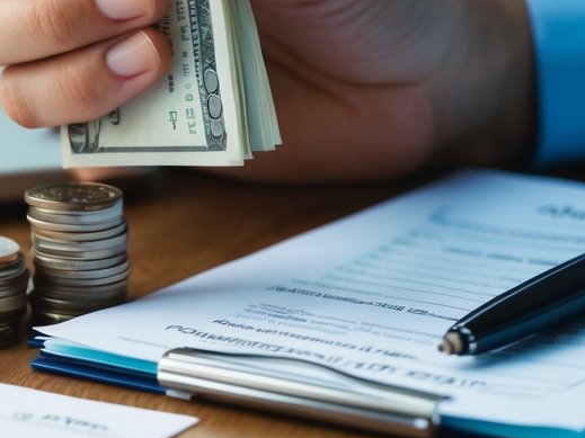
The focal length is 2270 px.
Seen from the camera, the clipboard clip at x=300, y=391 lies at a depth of 527 mm.
